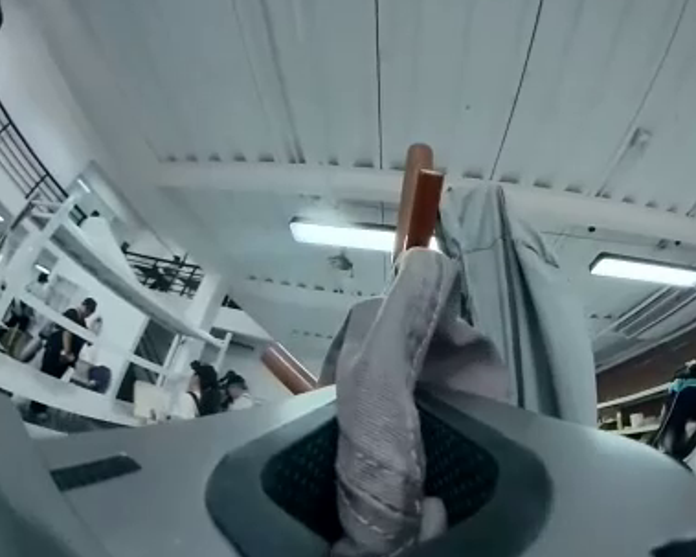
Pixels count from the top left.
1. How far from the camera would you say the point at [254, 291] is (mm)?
3689
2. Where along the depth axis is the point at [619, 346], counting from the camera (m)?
2.908
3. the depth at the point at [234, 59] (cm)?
119.6
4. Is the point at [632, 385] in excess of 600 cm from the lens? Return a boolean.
false
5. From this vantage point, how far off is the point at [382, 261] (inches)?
99.8
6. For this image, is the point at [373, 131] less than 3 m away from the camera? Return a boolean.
true
